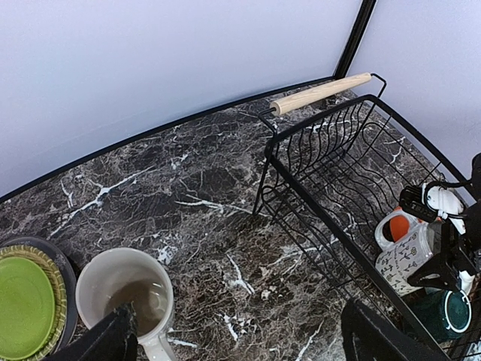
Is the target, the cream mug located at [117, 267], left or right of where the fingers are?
Left.
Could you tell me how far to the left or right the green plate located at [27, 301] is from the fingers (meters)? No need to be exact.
Left by 0.28 m.
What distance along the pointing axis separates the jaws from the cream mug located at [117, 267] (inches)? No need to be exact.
About 5 in.
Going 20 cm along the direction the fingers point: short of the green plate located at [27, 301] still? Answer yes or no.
No.
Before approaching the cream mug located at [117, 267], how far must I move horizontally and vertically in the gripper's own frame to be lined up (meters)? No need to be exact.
Left by 0.12 m / down by 0.09 m.
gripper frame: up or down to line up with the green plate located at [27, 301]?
Down.
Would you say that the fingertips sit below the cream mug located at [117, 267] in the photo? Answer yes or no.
Yes.
